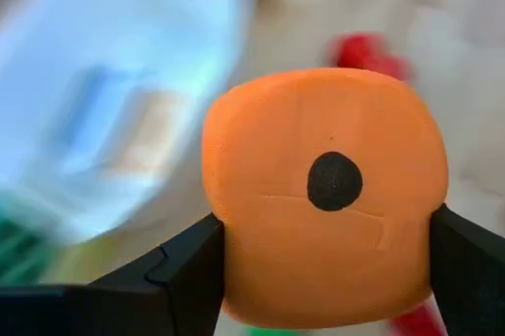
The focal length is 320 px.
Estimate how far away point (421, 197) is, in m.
0.09
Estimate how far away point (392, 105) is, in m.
0.09
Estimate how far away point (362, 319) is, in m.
0.09
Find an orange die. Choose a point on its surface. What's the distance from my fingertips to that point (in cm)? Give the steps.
Where the fingertips would meet: pixel (322, 218), depth ≈ 11.0 cm
Orange die: pixel (325, 193), depth ≈ 8.7 cm
Forward = object depth - fingertip depth = 8.7 - 11.0 = -2.3 cm
Right of the fingertips ≈ -0.1 cm
Down from the fingertips ≈ -1.1 cm
Straight-line distance = √(forward² + right² + down²) = √((-2.3)² + (-0.1)² + (-1.1)²) = 2.6 cm
